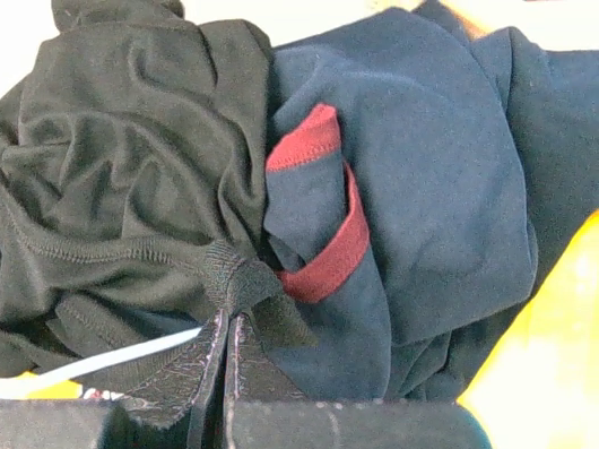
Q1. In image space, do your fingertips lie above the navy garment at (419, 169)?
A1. No.

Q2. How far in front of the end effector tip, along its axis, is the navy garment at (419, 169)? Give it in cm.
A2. 9.4 cm.

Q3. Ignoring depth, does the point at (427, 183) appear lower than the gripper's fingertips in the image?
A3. No.

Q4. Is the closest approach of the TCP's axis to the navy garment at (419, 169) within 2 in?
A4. No.

